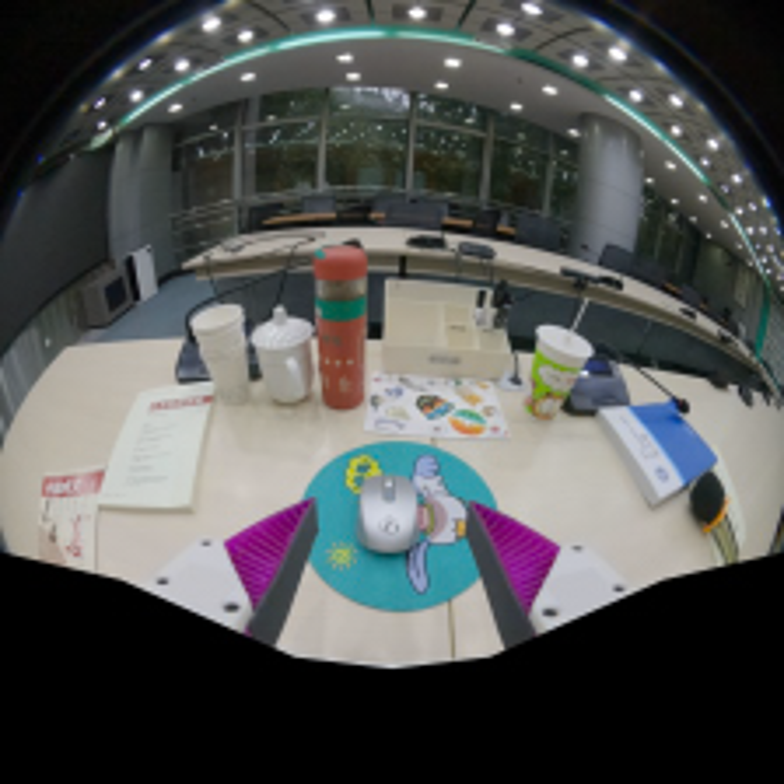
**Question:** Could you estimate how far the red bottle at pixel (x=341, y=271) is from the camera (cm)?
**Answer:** 33.2

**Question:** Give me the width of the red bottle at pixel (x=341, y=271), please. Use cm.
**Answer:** 6.2

